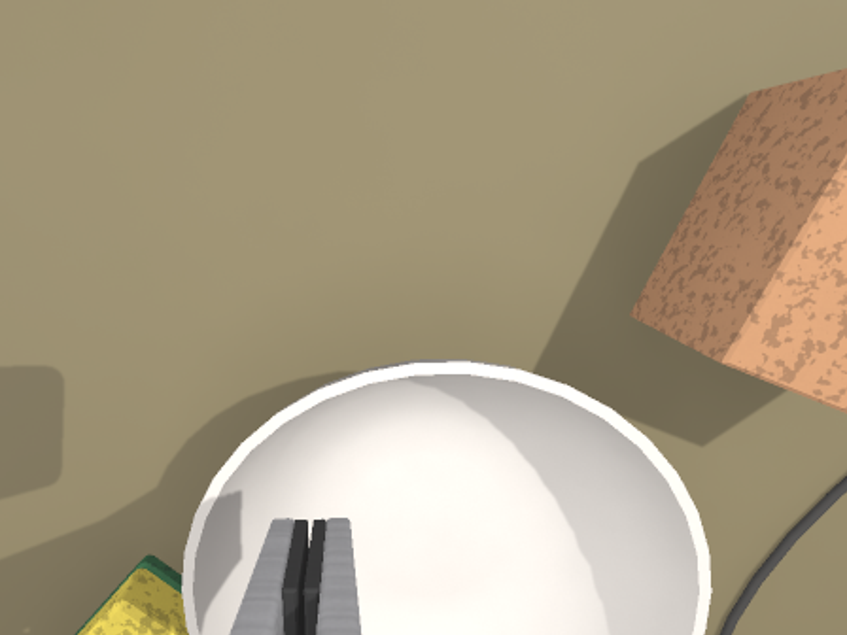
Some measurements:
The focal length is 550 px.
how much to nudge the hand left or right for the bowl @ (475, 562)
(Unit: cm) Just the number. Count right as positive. 4.8
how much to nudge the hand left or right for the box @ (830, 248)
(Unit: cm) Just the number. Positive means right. 10.5
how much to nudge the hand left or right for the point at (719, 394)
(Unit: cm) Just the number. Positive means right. 12.1
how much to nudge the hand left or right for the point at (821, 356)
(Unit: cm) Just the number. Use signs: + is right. 10.8
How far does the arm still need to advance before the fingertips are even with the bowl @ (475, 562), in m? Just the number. 0.067
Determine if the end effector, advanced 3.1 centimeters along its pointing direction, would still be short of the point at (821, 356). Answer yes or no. No
